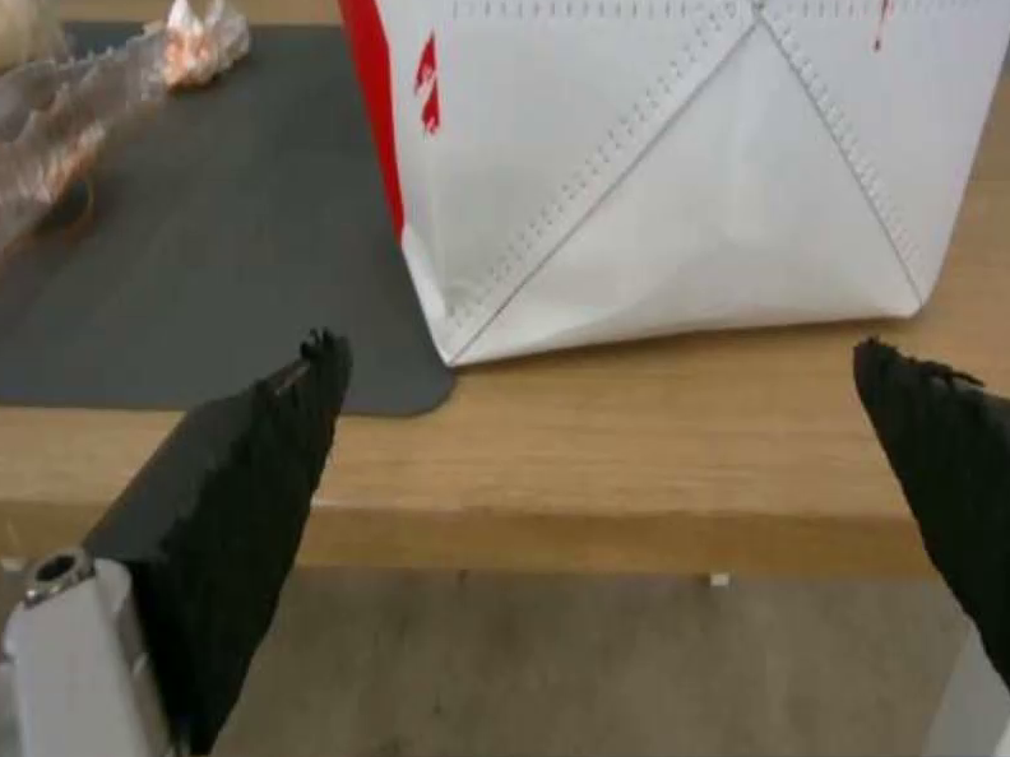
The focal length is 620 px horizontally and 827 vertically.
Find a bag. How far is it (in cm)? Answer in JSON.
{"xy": [684, 129], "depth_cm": 20.4}
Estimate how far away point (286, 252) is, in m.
0.305
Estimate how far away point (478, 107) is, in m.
0.201
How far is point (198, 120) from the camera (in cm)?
40.4
